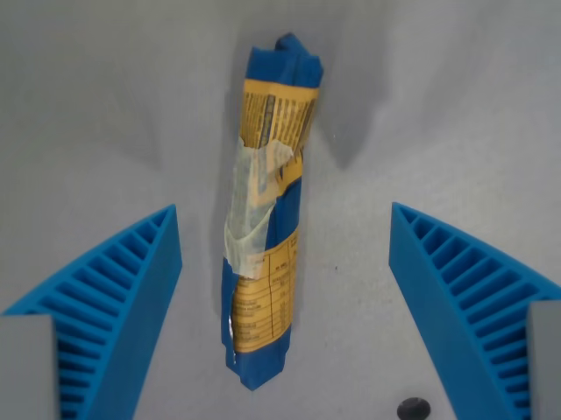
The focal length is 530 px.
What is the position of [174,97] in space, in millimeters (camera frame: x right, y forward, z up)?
(-47, 229, 51)

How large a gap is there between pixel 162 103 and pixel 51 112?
0.159ft

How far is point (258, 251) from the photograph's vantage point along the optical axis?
0.708 ft

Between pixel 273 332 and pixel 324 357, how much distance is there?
0.05 meters

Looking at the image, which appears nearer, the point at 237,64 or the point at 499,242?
the point at 237,64

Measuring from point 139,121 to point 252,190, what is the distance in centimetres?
6.6

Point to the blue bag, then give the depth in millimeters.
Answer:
[272, 216], 213 millimeters

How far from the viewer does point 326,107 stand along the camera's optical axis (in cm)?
23.1

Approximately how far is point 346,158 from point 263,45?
0.200 feet

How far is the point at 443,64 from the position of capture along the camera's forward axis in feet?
0.74

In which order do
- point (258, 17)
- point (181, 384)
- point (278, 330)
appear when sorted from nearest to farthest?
point (258, 17) < point (278, 330) < point (181, 384)

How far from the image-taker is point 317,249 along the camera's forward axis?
256 mm

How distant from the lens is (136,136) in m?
0.24

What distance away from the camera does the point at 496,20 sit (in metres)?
0.22

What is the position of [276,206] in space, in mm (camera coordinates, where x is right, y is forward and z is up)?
(-3, 214, 3)

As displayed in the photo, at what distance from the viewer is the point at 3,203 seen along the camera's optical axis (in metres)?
0.25

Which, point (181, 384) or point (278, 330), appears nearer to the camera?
point (278, 330)

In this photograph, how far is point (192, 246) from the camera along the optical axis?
0.26 m
